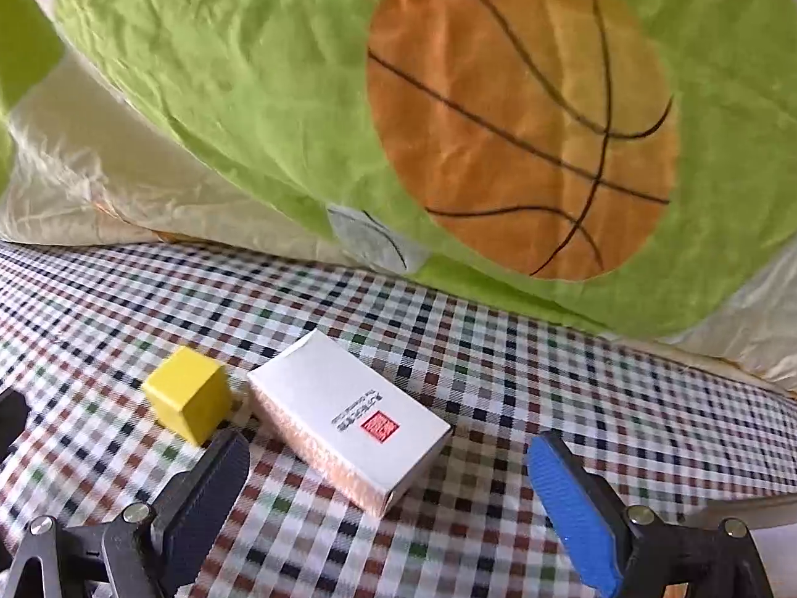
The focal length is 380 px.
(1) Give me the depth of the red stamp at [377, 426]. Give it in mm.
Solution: Maybe 140 millimeters.
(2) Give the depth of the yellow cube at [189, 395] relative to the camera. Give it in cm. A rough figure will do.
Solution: It's about 13 centimeters away.
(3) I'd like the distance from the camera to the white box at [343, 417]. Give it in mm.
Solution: Maybe 140 millimeters.
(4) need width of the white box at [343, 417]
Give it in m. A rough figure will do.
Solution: About 0.05 meters.
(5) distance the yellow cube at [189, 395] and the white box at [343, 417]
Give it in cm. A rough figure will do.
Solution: 6 centimeters
